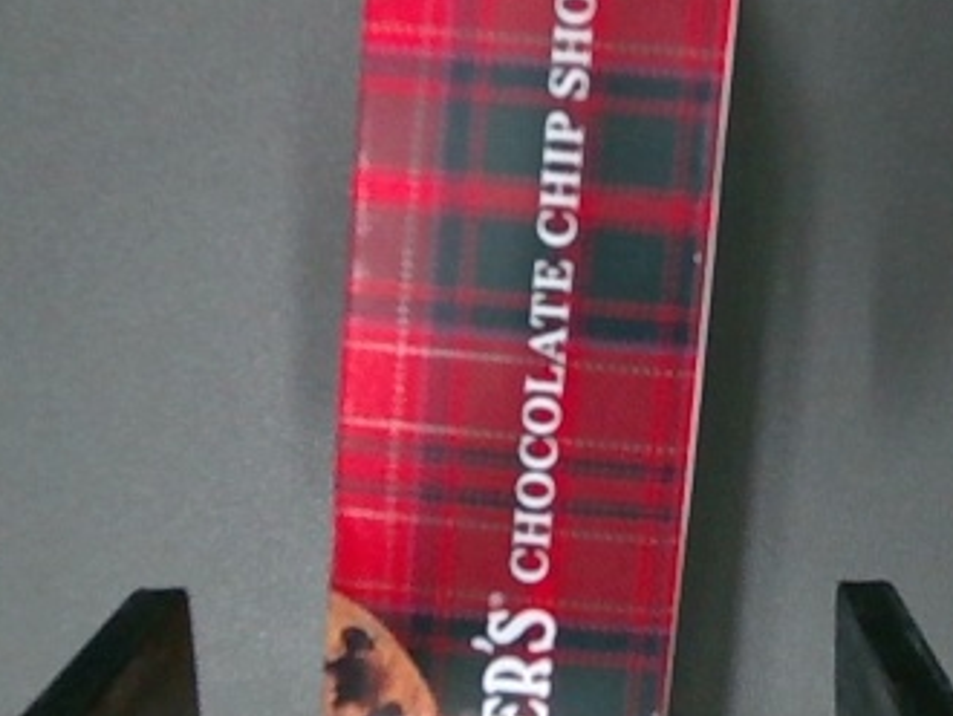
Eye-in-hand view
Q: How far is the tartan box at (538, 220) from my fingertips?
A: 7 centimetres
